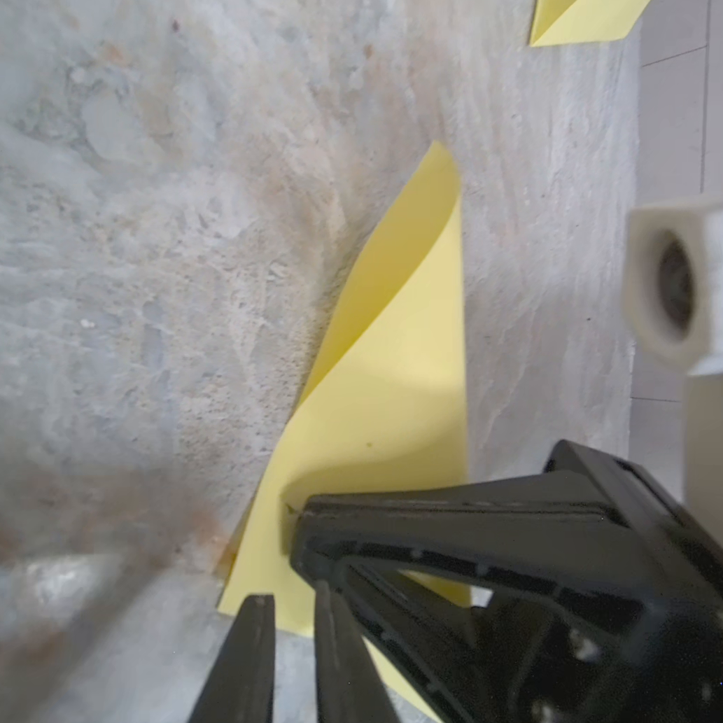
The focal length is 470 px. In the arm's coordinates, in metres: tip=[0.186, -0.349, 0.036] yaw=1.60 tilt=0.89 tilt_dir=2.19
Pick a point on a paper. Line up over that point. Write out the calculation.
Paper: at (402, 377)
Where the gripper would land: (228, 566)
Gap right in the image ~ 0.057 m
Gap up in the image ~ 0.038 m
Image right, in the arm's axes = (cos(yaw), sin(yaw)) = (cos(1.60), sin(1.60)) = (-0.029, 1.000)
Image up, in the arm's axes = (-sin(yaw), cos(yaw)) = (-1.000, -0.029)
Move = gap right * image right + gap up * image up = 0.057 * (-0.029, 1.000) + 0.038 * (-1.000, -0.029) = (-0.040, 0.056) m
Goal = tip + move = (0.186, -0.349) + (-0.040, 0.056) = (0.146, -0.293) m
Length of the move = sqrt((-0.040)**2 + 0.056**2) = 0.069 m
Lined up to begin with (within 0.02 m)? 0.069 >= 0.02, so no
